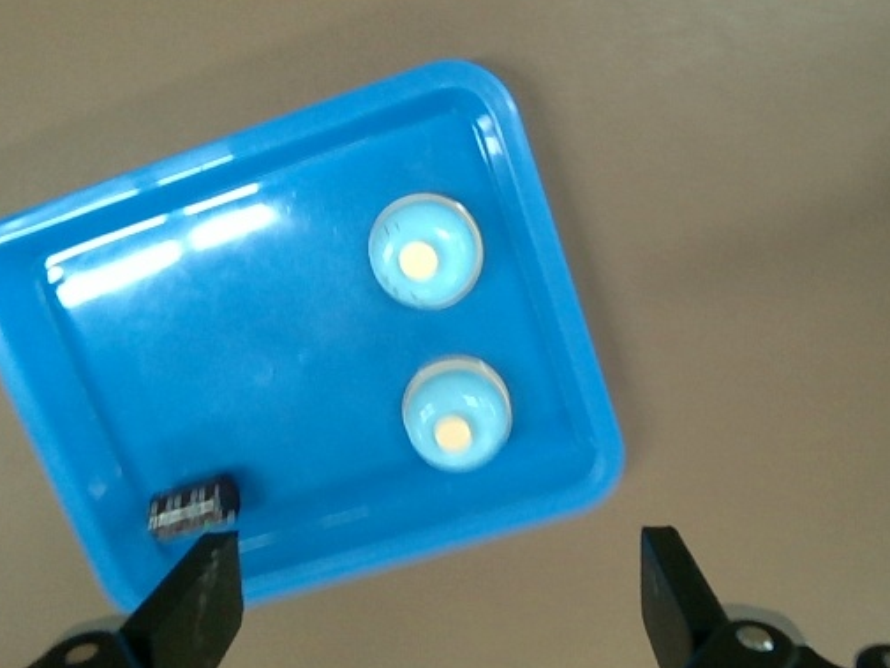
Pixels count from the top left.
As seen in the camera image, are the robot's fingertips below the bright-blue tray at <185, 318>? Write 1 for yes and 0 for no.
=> 1
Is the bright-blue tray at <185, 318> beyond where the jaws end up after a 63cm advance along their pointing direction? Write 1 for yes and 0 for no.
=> 0
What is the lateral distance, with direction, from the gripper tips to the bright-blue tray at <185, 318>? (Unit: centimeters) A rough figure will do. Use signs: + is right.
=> -17
